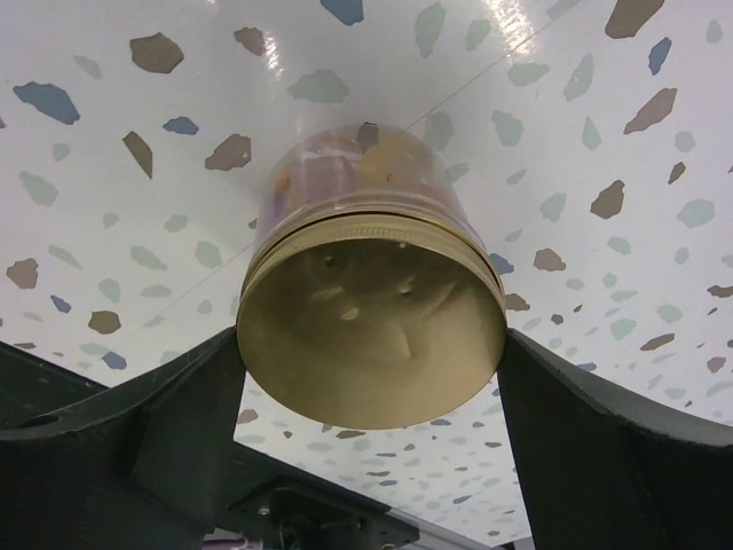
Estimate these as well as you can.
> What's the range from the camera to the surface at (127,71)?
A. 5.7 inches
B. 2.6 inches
A. 5.7 inches
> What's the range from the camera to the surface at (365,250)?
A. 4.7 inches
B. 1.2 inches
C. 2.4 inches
A. 4.7 inches
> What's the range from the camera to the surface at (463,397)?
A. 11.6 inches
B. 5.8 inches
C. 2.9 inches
B. 5.8 inches
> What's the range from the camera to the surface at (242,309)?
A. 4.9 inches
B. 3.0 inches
A. 4.9 inches
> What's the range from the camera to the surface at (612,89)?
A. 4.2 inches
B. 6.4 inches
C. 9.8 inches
B. 6.4 inches
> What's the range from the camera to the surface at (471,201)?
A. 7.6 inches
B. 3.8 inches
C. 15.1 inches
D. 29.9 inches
A. 7.6 inches
